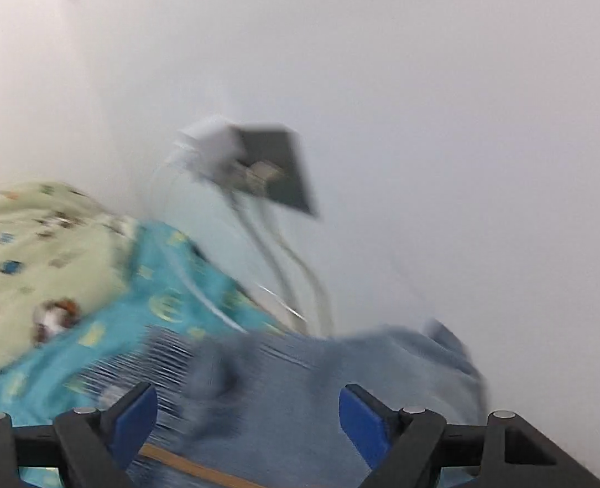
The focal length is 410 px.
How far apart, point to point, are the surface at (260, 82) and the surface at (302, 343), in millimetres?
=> 239 mm
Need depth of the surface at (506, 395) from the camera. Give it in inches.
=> 10.2 in
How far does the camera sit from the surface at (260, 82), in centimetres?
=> 36.3 cm
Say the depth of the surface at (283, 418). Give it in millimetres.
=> 303 mm
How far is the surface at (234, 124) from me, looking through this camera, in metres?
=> 0.436 m
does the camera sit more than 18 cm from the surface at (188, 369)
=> yes
